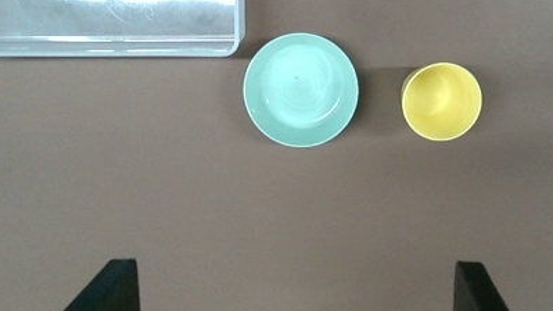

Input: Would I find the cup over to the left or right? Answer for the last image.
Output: right
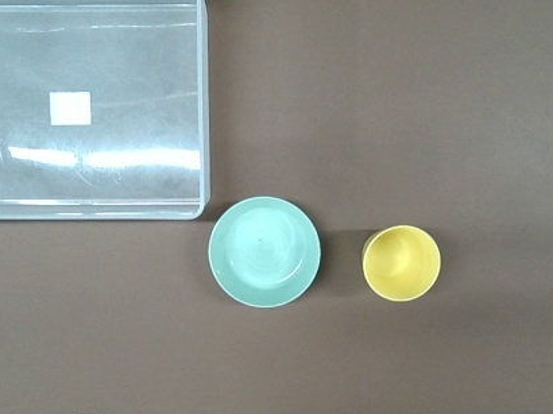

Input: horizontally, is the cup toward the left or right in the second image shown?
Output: right
